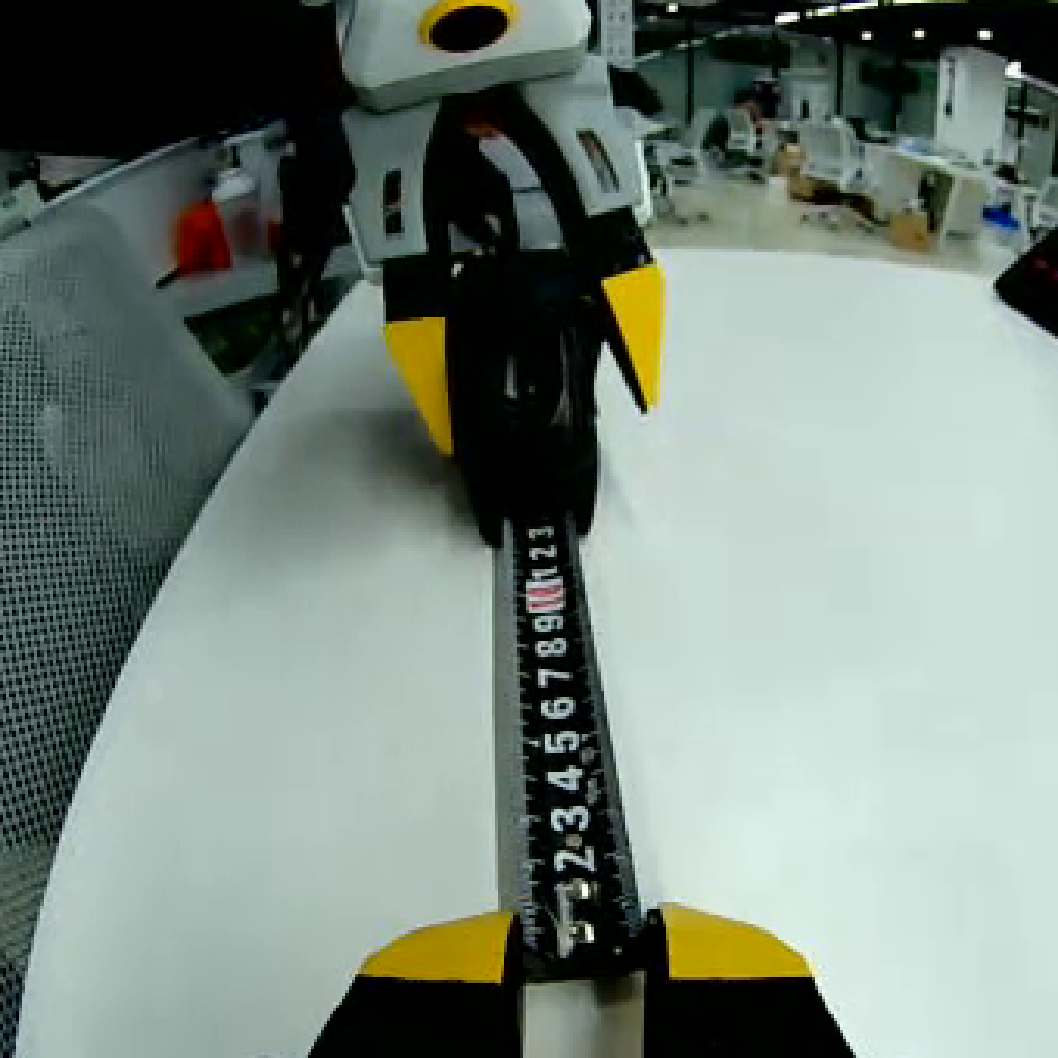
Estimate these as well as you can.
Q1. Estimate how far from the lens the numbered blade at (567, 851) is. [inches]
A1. Around 5 inches

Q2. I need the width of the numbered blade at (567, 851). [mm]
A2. Around 25 millimeters

